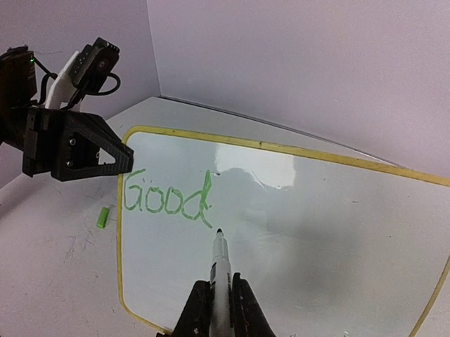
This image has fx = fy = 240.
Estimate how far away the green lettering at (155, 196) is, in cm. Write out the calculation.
Real size ≈ 2.3 cm
Opposite edges: (155, 187), (155, 213)
Apparent size = 213 − 187 = 26 px
Depth = focal length × real size / apparent size = 240 × 2.3 / 26 = 21.2 cm
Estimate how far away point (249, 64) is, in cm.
60.4
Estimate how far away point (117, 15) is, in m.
0.616
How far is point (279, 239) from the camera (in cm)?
16.7
